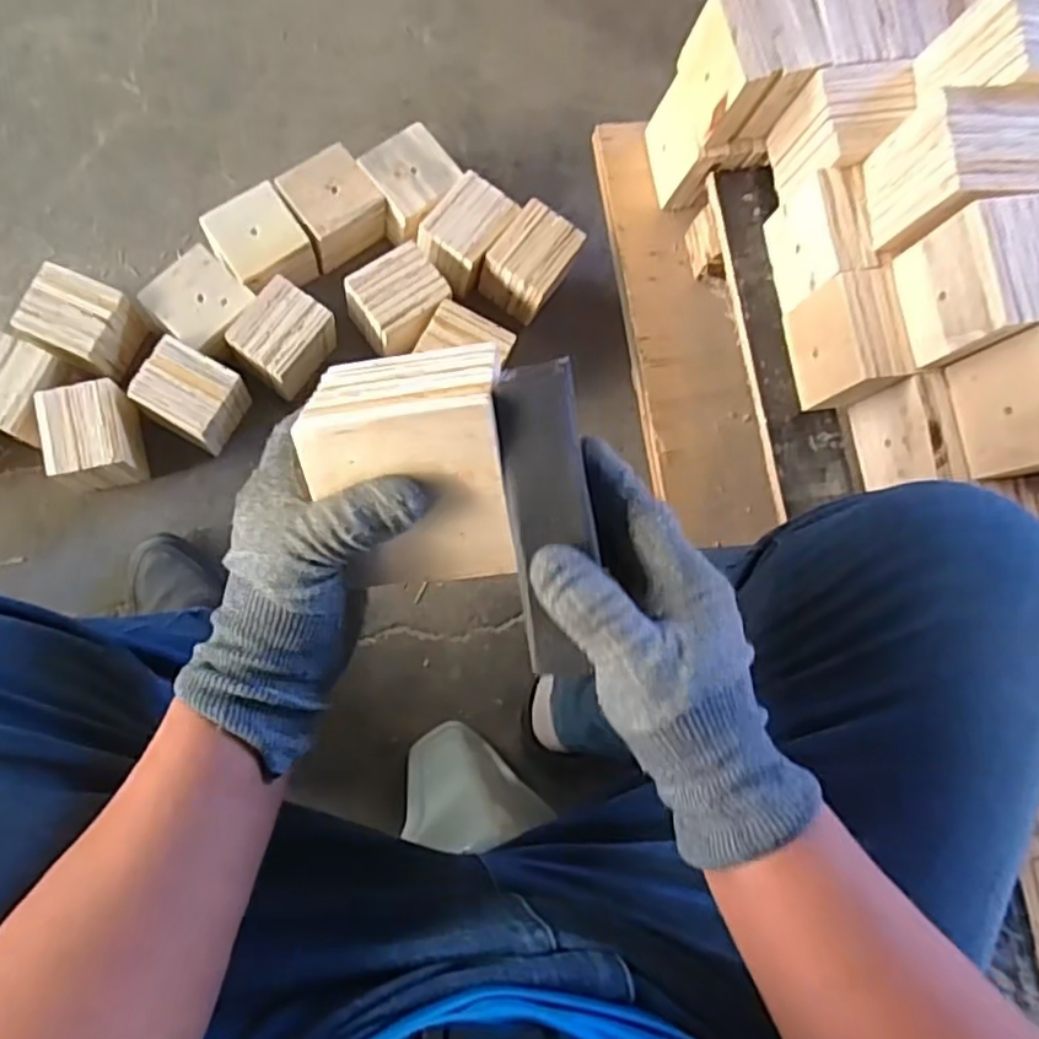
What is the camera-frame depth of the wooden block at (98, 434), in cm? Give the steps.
Edge pixels: (84, 380), (102, 489)
Real size parallel to the image plane ≈ 12.0 cm
Size in pixels = √((102 - 84)² + (489 - 380)²) = 110 px
Focal length ≈ 740 px
Distance from the camera = focal length × real size / size in pixels = 740 × 12.0 / 110 = 80.7 cm
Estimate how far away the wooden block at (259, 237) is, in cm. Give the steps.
Edge pixels: (245, 191), (302, 286)
Real size parallel to the image plane ≈ 13.1 cm
Size in pixels = √((302 - 245)² + (286 - 191)²) = 111 px
Distance from the camera = focal length × real size / size in pixels = 740 × 13.1 / 111 = 87.3 cm
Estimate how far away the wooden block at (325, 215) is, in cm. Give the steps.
Edge pixels: (308, 158), (363, 254)
Real size parallel to the image plane ≈ 13.2 cm
Size in pixels = √((363 - 308)² + (254 - 158)²) = 111 px
Distance from the camera = focal length × real size / size in pixels = 740 × 13.2 / 111 = 88.0 cm
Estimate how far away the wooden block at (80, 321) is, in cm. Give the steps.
Edge pixels: (27, 289), (142, 353)
Real size parallel to the image plane ≈ 14.9 cm
Size in pixels = √((142 - 27)² + (353 - 289)²) = 132 px
Distance from the camera = focal length × real size / size in pixels = 740 × 14.9 / 132 = 83.5 cm
